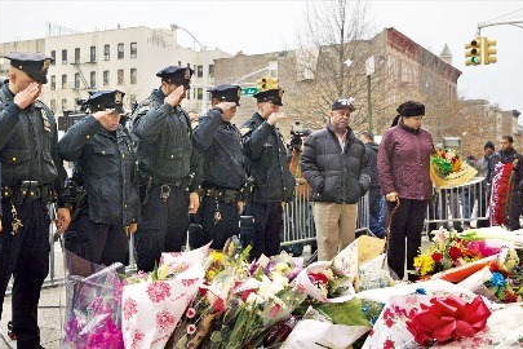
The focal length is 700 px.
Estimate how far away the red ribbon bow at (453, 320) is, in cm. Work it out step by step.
Edges: (406, 328), (488, 307)
Actual size ≈ 33.1 cm
Apparent size = sqrt((488 - 406)^2 + (328 - 307)^2) = 85 px
Depth = focal length * actual size / apparent size = 700 * 33.1 / 85 = 272.6 cm
